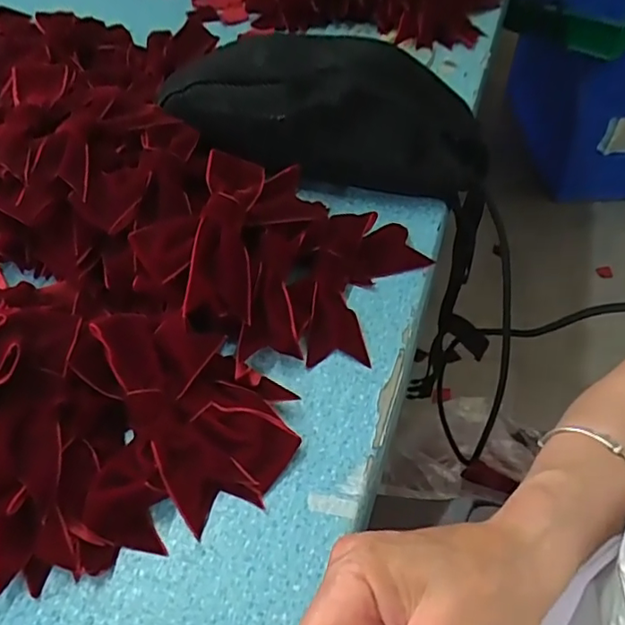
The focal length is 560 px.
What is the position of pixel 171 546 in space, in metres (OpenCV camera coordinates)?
(-0.075, 0.124, 0.298)

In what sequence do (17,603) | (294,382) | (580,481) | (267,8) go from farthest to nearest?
(267,8) > (294,382) > (17,603) > (580,481)

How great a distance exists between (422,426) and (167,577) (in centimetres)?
64.3

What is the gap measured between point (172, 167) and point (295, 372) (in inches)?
6.25

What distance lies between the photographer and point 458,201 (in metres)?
0.46

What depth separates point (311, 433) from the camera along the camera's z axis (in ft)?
1.10

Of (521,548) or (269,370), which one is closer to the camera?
(521,548)

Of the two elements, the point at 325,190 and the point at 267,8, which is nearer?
the point at 325,190

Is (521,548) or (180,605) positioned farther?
(180,605)

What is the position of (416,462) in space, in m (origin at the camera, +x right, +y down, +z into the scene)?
(0.148, 0.213, 0.798)

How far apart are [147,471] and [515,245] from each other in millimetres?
1306

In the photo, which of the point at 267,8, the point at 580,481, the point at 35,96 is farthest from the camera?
the point at 267,8

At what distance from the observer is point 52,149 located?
0.36 m

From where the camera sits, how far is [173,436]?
31.2 cm

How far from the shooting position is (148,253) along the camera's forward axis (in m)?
0.34

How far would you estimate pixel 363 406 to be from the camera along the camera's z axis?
346 millimetres

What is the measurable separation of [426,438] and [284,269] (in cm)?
56.4

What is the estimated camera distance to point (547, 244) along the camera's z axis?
4.784ft

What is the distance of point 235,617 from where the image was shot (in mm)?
278

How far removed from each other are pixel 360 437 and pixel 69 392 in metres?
0.17

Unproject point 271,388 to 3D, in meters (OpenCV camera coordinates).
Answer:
(-0.025, 0.046, 0.342)

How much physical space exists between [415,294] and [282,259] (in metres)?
0.10

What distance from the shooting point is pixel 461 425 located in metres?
0.91
